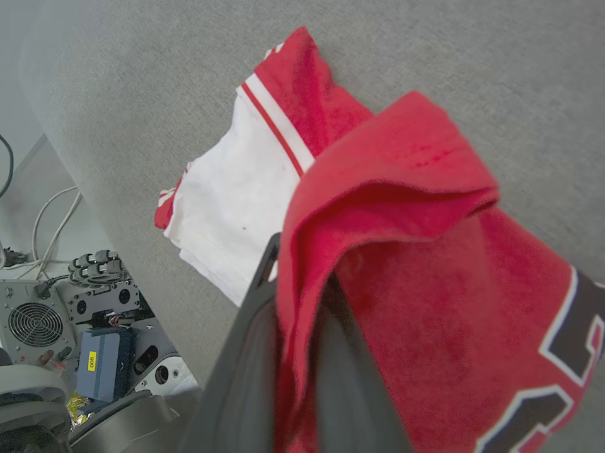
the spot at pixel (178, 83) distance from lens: 10.5 in
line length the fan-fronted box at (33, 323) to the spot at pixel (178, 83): 27.6 in
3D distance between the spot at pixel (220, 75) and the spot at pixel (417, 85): 6.1 in
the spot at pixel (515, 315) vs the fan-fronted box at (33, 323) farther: The fan-fronted box at (33, 323)
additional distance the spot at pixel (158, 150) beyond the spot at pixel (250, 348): 7.9 in
